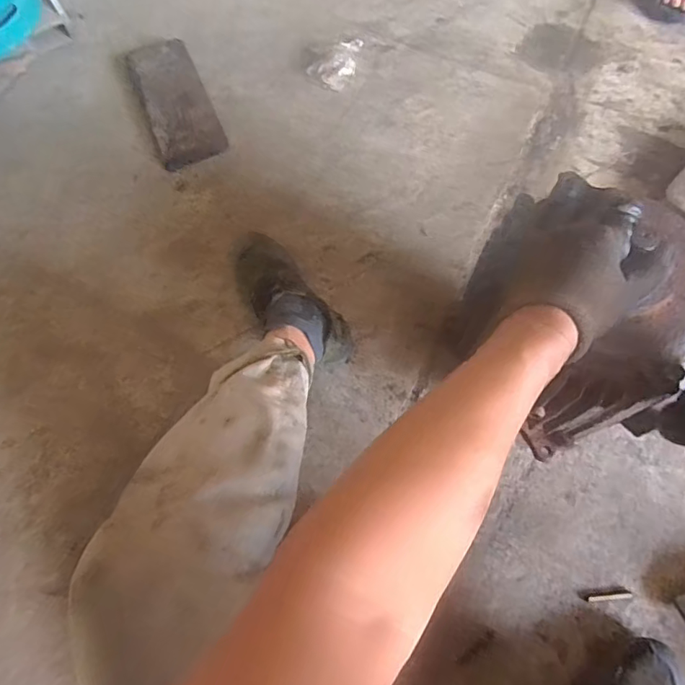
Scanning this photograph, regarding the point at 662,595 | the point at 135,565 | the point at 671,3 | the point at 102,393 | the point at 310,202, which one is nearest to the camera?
the point at 135,565

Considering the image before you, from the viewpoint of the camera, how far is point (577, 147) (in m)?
0.88

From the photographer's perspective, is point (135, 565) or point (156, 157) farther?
point (156, 157)

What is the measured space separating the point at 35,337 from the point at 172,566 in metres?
0.59

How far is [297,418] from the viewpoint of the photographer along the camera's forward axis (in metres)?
0.56

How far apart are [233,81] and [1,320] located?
1.960 ft

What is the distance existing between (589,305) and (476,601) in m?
0.45

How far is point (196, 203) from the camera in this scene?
0.87 metres

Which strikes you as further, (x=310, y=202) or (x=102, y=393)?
(x=310, y=202)

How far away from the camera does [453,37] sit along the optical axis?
0.99 m

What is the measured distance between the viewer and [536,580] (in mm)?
631

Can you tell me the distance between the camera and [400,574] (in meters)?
0.25

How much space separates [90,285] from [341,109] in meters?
0.55

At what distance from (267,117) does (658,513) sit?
2.917 feet

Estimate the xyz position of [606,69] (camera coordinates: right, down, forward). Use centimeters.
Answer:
(49.9, -51.5, 94.1)

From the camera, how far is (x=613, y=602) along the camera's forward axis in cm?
60.9

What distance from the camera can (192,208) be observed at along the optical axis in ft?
2.84

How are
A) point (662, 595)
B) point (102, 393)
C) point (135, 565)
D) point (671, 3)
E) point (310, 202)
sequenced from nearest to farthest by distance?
point (135, 565) < point (662, 595) < point (102, 393) < point (310, 202) < point (671, 3)

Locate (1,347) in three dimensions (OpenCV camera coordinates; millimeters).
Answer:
(-547, 8, 798)

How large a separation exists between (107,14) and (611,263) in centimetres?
116.0

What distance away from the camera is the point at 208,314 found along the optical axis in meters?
0.79

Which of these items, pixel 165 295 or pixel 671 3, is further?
pixel 671 3

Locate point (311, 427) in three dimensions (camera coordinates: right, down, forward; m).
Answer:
(-0.044, 0.123, 0.722)
